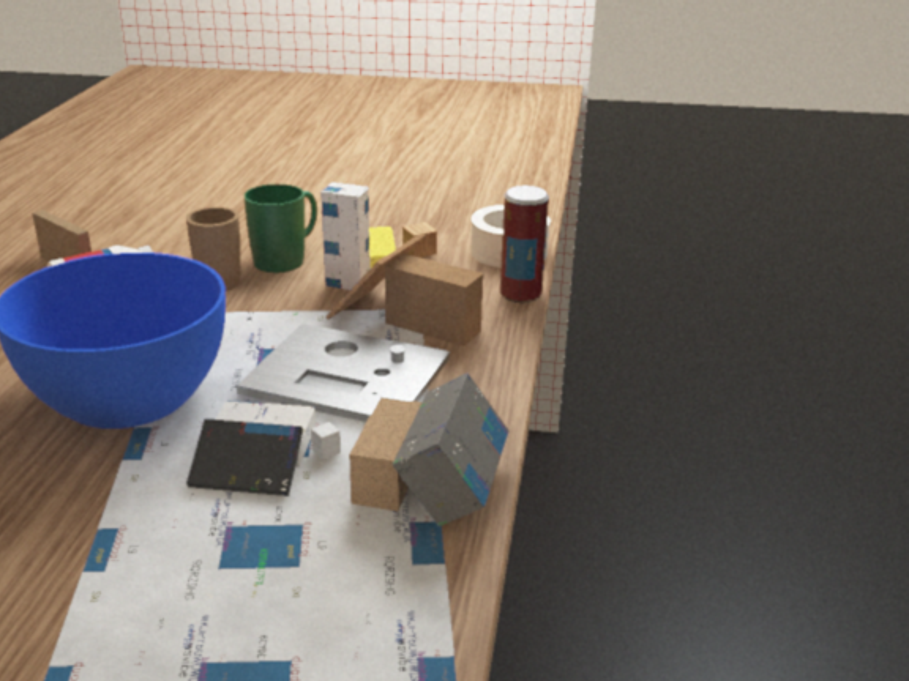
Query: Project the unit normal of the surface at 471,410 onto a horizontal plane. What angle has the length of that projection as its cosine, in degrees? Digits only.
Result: 36
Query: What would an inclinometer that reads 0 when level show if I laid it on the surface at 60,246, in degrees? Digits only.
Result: 90
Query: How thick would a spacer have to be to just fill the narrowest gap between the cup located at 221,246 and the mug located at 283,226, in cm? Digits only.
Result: 2.3
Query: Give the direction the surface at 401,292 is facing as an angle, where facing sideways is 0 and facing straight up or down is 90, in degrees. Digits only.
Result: 0
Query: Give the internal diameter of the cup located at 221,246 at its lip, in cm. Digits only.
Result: 5.5
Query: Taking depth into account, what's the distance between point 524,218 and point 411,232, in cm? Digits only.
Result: 21.3
